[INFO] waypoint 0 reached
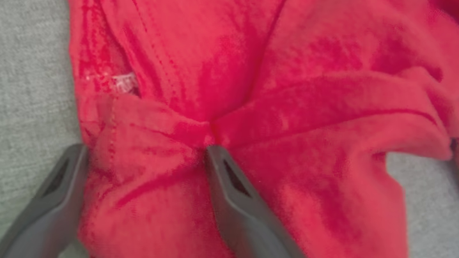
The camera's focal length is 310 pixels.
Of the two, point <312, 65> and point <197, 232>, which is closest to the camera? point <197, 232>
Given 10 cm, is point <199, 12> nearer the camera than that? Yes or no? no
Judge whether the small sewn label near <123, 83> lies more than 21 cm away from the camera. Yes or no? no
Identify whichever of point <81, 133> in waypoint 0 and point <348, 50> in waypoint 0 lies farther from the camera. point <348, 50> in waypoint 0
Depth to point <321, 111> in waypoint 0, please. around 10.3 cm
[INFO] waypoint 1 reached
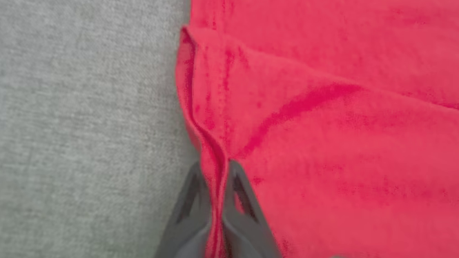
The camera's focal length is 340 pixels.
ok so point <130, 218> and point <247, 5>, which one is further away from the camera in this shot point <247, 5>
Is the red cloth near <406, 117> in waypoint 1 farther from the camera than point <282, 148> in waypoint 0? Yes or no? yes
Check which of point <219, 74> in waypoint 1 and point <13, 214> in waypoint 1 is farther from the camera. point <219, 74> in waypoint 1
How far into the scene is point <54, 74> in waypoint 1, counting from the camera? around 11.1 cm
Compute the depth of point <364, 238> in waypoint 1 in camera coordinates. around 11.5 cm
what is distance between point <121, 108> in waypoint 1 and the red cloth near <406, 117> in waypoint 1 around 11.0 cm
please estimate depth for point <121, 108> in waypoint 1 around 11.2 cm
